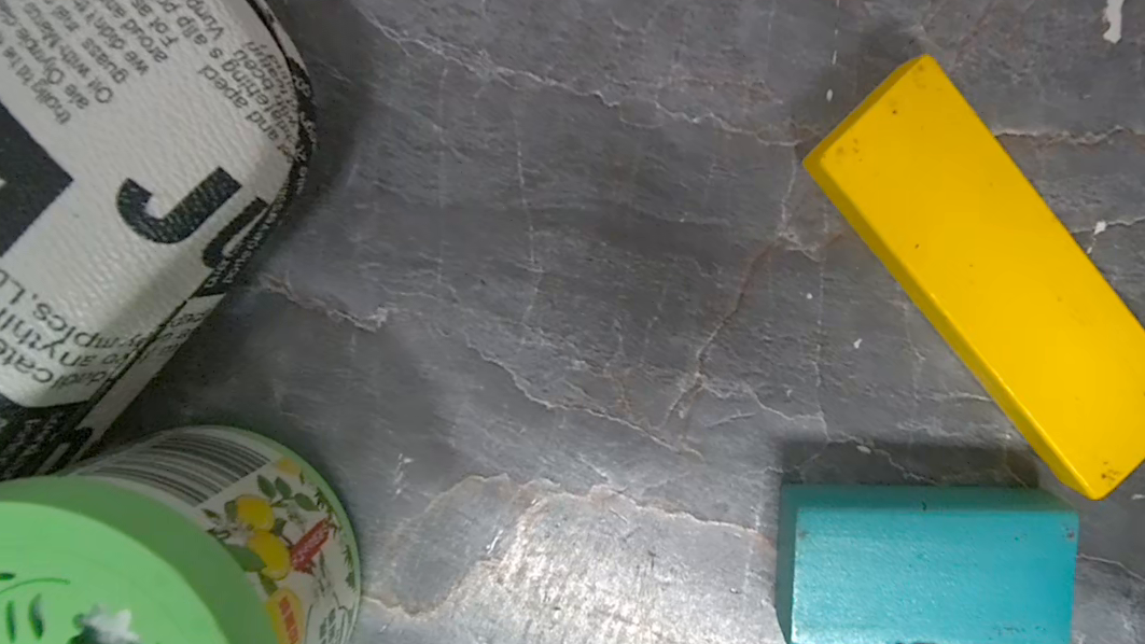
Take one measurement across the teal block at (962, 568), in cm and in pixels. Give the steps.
Real size: about 6.3 cm
Endpoints: (777, 567), (1074, 570)
Size in pixels = sqrt((1074 - 777)^2 + (570 - 567)^2) = 297 px
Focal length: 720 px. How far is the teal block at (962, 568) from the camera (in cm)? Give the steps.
Depth = focal length * real size / size in pixels = 720 * 6.3 / 297 = 15.3 cm
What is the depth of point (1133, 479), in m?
0.168
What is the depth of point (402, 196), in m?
0.154
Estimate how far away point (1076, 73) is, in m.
0.161
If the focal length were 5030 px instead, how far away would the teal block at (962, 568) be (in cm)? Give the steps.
Depth = focal length * real size / size in pixels = 5030 * 6.3 / 297 = 106.7 cm
